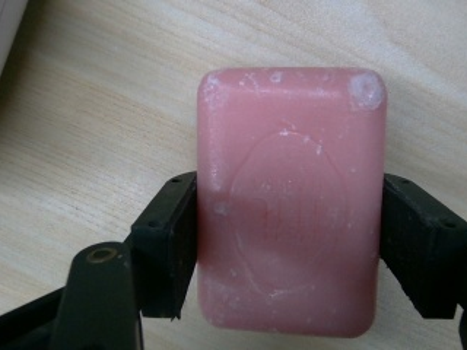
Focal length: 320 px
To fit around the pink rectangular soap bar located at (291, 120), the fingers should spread 5 centimeters.
